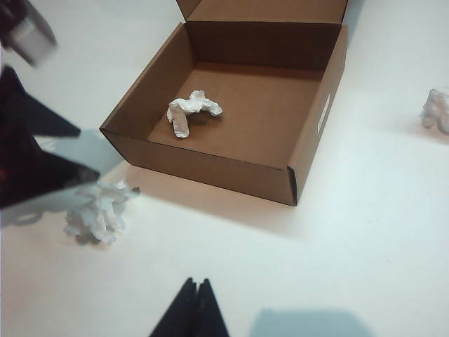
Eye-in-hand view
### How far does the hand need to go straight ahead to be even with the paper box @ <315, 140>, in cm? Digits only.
20.9

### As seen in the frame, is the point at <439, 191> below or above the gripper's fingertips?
above

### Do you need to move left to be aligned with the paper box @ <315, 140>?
no

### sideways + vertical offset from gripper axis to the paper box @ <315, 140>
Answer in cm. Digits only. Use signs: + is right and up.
[8.6, -5.4]

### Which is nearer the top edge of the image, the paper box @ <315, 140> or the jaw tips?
the paper box @ <315, 140>

